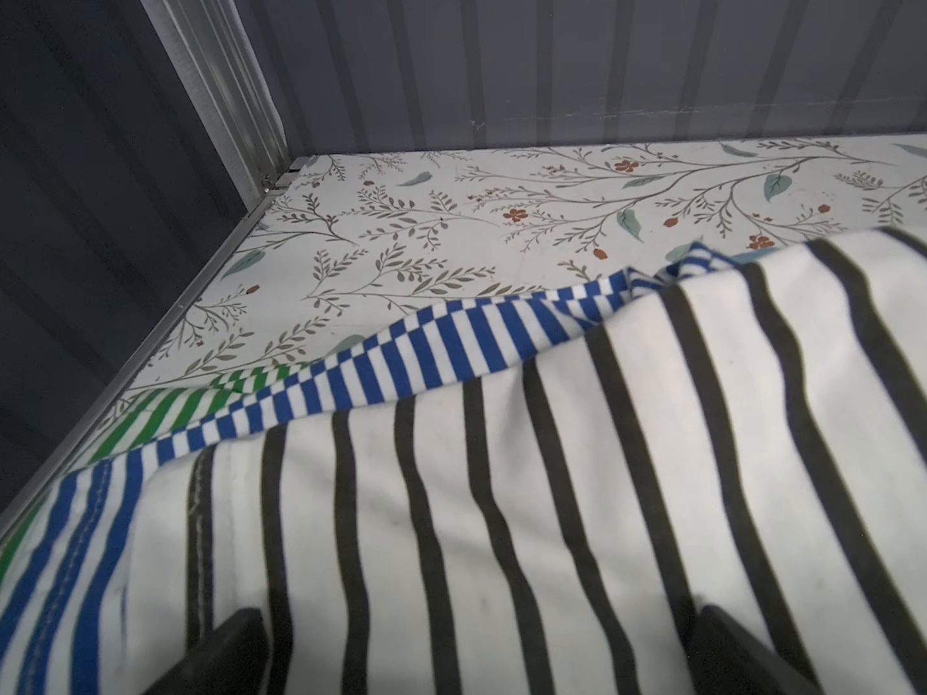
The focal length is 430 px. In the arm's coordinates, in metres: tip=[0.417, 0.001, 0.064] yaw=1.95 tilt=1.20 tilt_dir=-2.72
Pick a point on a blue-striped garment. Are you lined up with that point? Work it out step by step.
Blue-striped garment: pixel (393, 355)
Going straight down, the gripper lands at: (475, 630)
Offset right in the image ≈ -0.022 m
Offset up in the image ≈ 0.066 m
Image right, in the arm's axes = (cos(yaw), sin(yaw)) = (cos(1.95), sin(1.95)) = (-0.370, 0.929)
Image up, in the arm's axes = (-sin(yaw), cos(yaw)) = (-0.929, -0.370)
Move = offset right × image right + offset up × image up = -0.022 × (-0.370, 0.929) + 0.066 × (-0.929, -0.370) = (-0.053, -0.045) m
New position = tip + move = (0.417, 0.001) + (-0.053, -0.045) = (0.364, -0.044) m
Length of the move = √((-0.053)² + (-0.045)²) = 0.070 m
Lined up (within 0.02 m)? 0.070 ≥ 0.02, so no
